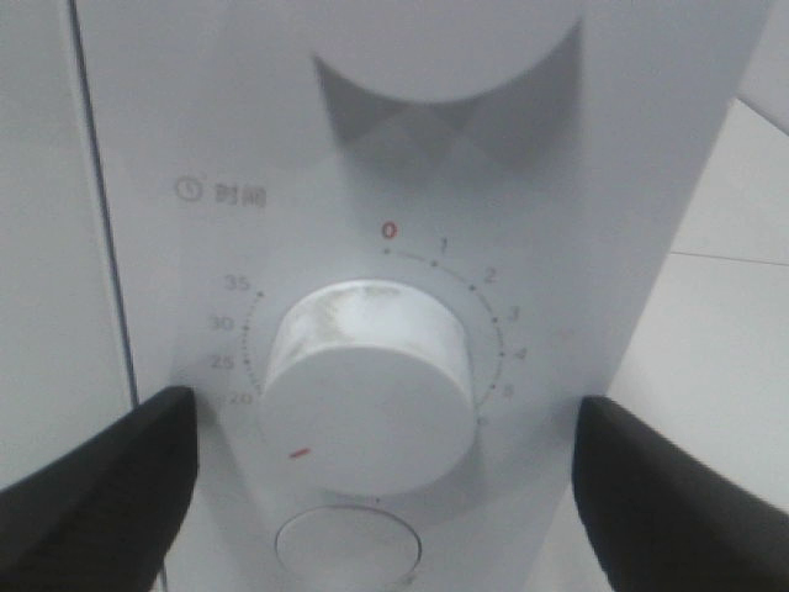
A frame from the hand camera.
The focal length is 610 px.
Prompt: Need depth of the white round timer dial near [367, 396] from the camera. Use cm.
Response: 9.8 centimetres

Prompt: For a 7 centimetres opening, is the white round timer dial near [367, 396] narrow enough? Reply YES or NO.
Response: YES

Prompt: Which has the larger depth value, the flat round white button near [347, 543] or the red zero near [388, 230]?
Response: The flat round white button

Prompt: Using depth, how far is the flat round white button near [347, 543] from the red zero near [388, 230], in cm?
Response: 8.5 centimetres

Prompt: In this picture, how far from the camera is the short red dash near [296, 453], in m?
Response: 0.105 metres

